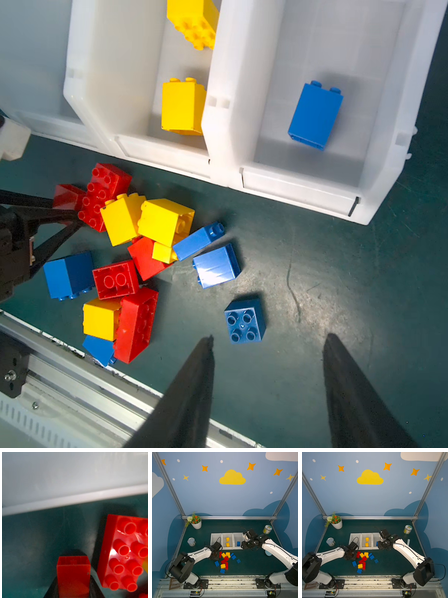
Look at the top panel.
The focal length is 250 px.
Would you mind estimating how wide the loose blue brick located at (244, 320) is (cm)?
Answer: 3.6
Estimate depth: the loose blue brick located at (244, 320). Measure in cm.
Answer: 24.0
